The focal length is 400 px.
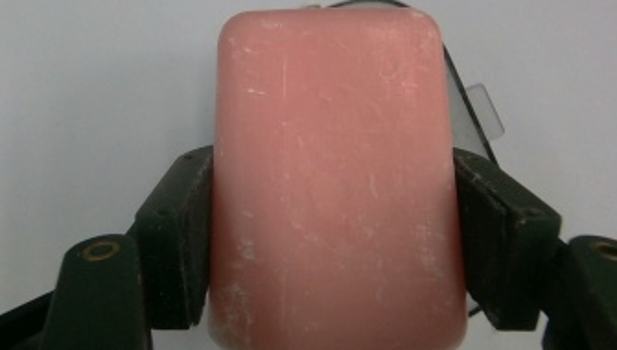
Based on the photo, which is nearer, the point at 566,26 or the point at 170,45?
the point at 170,45

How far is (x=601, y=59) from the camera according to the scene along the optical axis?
23.3cm

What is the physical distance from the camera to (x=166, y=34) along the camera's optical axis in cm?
19.8

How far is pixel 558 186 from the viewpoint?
20.5cm

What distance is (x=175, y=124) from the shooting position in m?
0.185

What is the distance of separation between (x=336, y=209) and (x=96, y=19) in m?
0.180

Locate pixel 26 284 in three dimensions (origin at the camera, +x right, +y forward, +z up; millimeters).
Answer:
(-112, 157, -44)

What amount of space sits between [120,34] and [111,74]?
23 mm

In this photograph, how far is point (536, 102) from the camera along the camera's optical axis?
217 millimetres

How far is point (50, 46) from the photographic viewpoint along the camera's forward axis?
186 millimetres

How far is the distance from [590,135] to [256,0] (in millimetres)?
192

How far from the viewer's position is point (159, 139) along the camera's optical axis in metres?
0.182

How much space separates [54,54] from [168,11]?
0.193 feet

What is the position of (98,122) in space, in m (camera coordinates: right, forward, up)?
(-0.097, 0.179, 0.024)

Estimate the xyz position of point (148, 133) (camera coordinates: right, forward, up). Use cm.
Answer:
(-7.4, 18.2, 1.9)

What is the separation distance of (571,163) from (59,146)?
0.819 ft

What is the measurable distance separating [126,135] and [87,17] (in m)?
0.069

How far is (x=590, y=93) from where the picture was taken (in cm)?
22.5

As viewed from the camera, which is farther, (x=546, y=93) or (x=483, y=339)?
(x=546, y=93)

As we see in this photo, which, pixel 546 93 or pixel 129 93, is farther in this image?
pixel 546 93

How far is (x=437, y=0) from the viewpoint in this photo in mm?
228
